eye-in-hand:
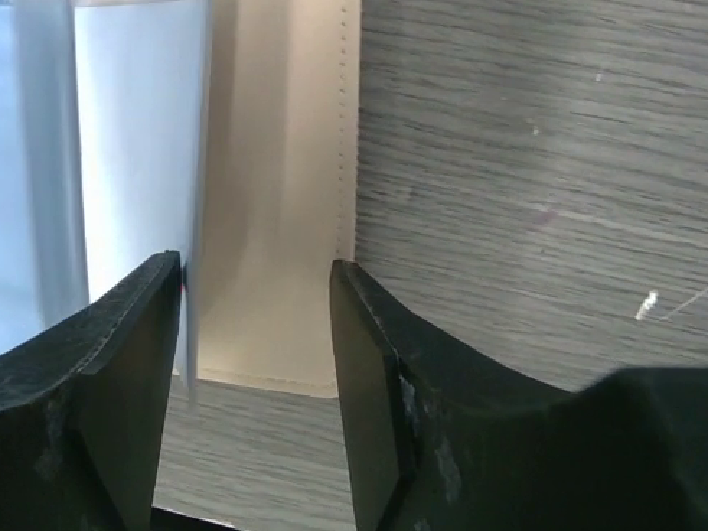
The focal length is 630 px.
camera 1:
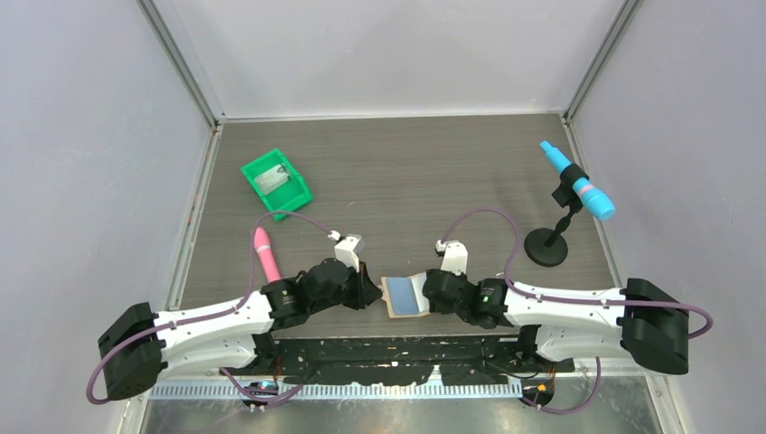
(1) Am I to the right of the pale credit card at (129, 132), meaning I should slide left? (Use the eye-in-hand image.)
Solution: yes
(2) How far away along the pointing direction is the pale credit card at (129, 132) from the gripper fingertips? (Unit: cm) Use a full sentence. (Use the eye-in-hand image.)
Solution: For the fingertips to be even with the pale credit card at (129, 132), the arm must advance 3.7 cm.
